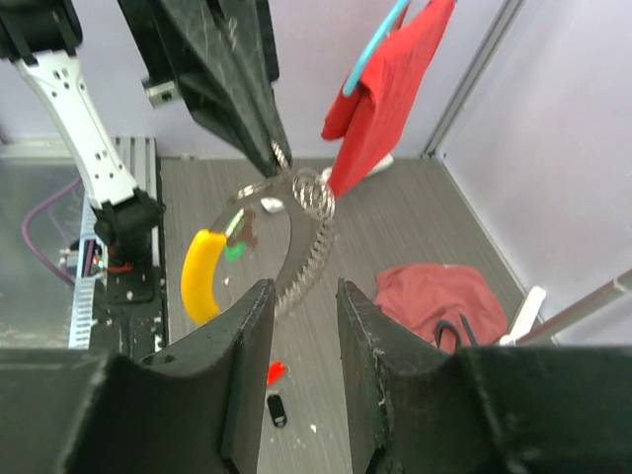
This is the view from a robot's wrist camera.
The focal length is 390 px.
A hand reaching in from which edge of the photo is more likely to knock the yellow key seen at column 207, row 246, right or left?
left
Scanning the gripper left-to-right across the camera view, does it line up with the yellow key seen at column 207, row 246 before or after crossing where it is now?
before
